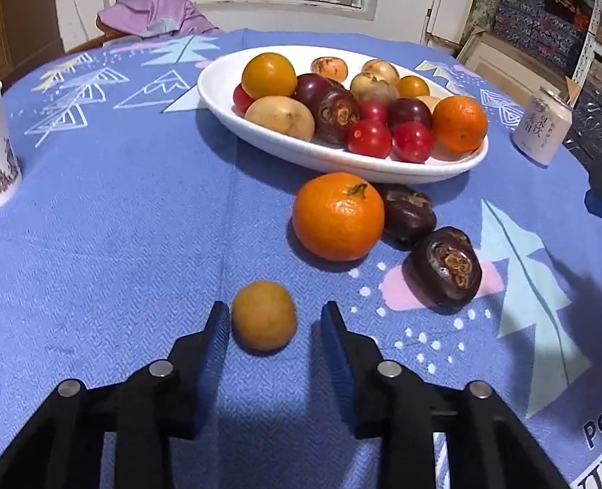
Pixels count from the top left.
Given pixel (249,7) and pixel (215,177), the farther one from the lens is pixel (249,7).
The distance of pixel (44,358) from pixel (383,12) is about 1574 millimeters.
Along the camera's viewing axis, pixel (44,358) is 100 millimeters out.
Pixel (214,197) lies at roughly 179 millimeters from the camera.
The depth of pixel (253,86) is 185 millimeters.
